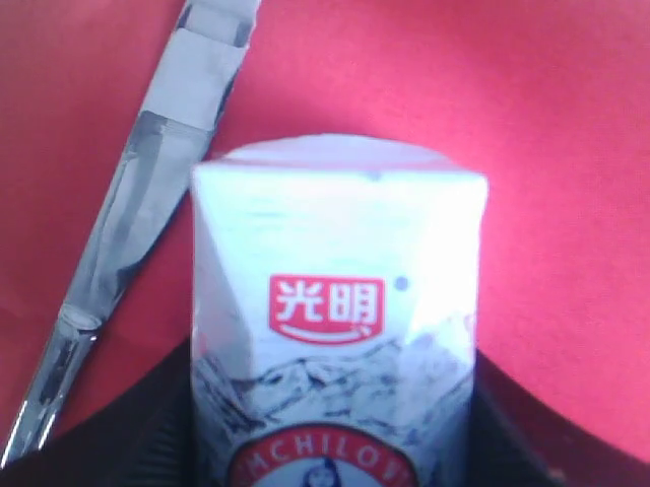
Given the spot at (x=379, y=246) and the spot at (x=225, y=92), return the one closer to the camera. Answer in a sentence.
Measured from the camera, the closer of the spot at (x=379, y=246) and the spot at (x=225, y=92) is the spot at (x=379, y=246).
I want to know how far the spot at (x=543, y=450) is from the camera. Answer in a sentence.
The distance between the lens and the spot at (x=543, y=450) is 0.066 metres.
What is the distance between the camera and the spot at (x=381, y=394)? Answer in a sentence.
Relative to the camera, the spot at (x=381, y=394) sits at a depth of 0.074 metres.
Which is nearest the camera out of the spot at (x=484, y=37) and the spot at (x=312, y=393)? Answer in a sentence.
In this photo, of the spot at (x=484, y=37) and the spot at (x=312, y=393), the one closer to the camera is the spot at (x=312, y=393).
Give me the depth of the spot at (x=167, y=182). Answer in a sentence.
The camera is separated from the spot at (x=167, y=182) by 0.116 metres.
